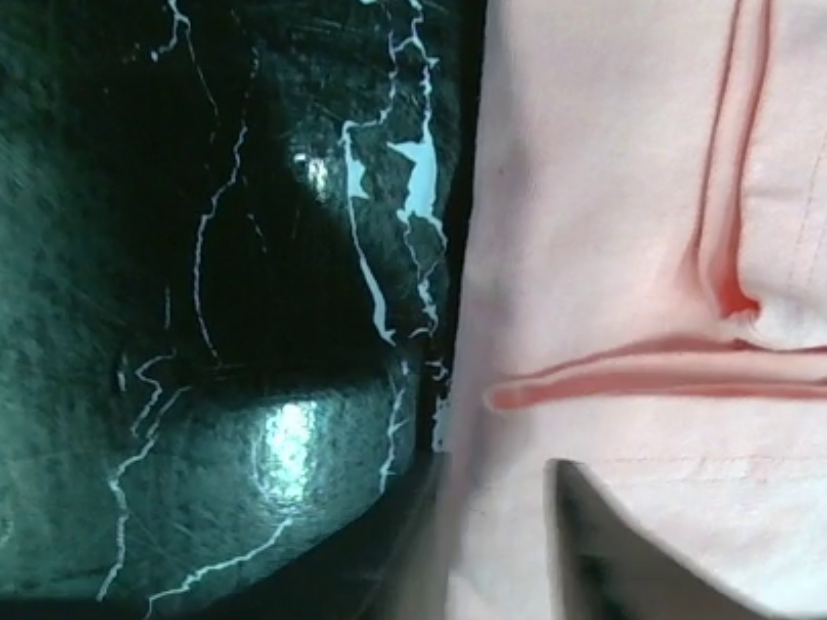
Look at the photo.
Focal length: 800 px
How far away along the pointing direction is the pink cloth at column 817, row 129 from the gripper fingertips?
~61 millimetres
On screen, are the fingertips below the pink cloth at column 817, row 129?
yes
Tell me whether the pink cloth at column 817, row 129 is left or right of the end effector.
right
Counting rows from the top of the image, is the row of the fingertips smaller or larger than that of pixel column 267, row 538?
smaller
